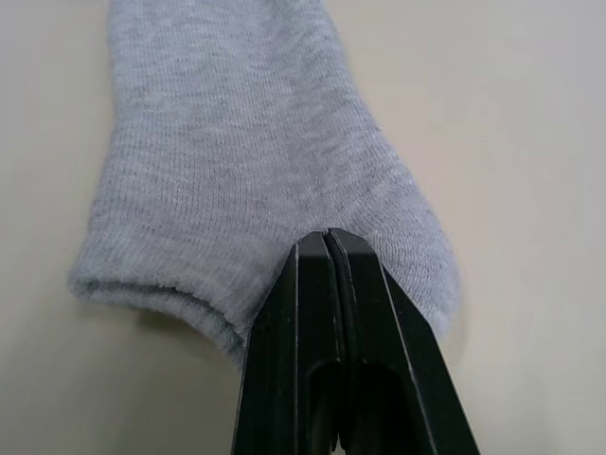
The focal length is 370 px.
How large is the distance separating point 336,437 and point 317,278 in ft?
0.09

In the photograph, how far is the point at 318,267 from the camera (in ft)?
0.23

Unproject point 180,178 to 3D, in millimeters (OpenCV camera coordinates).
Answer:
(-33, -13, 99)

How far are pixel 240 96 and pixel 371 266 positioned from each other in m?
0.07

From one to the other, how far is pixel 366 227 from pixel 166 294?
0.169ft

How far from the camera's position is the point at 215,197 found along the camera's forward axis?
9.9cm

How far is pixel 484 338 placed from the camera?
10.2 cm

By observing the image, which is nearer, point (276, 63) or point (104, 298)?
point (104, 298)

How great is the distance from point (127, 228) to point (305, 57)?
0.260 feet

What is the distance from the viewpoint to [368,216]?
3.85 inches

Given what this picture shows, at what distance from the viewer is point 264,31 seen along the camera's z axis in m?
0.13

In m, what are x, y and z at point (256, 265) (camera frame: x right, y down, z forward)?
(-0.012, 0.010, 0.089)

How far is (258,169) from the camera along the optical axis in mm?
106

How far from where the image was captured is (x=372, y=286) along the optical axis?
0.07 m

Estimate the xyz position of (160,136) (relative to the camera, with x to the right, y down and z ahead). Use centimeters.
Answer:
(-4.1, -2.5, 10.5)

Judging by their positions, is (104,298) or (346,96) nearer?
(104,298)

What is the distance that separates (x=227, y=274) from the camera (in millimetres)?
85

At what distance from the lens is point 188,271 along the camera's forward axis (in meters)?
0.08

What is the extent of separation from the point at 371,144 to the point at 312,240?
0.136 feet

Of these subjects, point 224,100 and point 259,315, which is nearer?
point 259,315
